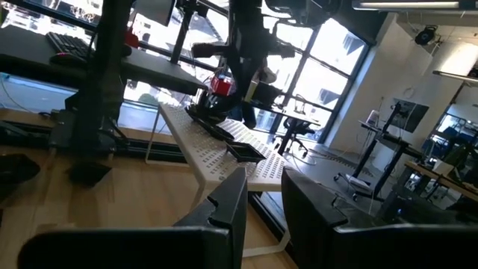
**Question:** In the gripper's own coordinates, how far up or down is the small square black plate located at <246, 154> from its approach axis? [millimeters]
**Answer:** 130 down

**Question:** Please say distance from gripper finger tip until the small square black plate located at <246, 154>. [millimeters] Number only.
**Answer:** 328

